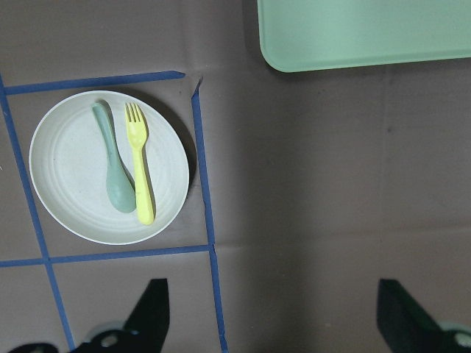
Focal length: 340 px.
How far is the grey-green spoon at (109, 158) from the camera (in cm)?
44.8
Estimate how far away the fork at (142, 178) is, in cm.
44.8
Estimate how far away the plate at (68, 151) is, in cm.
42.0
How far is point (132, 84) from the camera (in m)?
0.428
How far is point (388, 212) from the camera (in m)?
0.473
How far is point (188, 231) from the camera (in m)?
0.484
